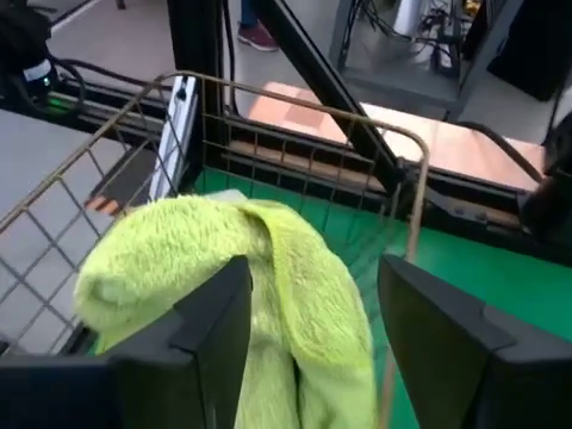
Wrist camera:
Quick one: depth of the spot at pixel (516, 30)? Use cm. About 202.4 centimeters from the camera.
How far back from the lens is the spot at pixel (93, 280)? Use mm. I'd say 164 millimeters.
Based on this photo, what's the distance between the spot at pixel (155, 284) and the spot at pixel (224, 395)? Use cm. Looks like 9.7 centimeters.
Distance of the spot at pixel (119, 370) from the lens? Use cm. Approximately 3.8 centimeters.
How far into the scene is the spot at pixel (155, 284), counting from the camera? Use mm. 163 millimeters from the camera.
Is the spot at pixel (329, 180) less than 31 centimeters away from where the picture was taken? No
